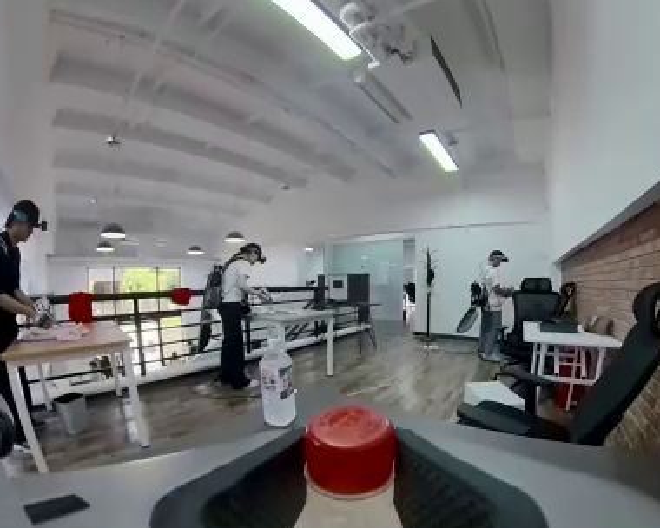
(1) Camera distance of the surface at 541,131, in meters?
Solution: Approximately 2.755 m.
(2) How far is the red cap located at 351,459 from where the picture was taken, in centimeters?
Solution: It's roughly 7.6 cm from the lens.
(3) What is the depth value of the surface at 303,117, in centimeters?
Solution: About 351.2 cm.
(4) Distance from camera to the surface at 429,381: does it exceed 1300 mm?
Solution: yes
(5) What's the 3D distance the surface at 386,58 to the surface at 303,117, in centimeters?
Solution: My estimate is 195.9 cm.
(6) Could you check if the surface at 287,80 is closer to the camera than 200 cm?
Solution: no
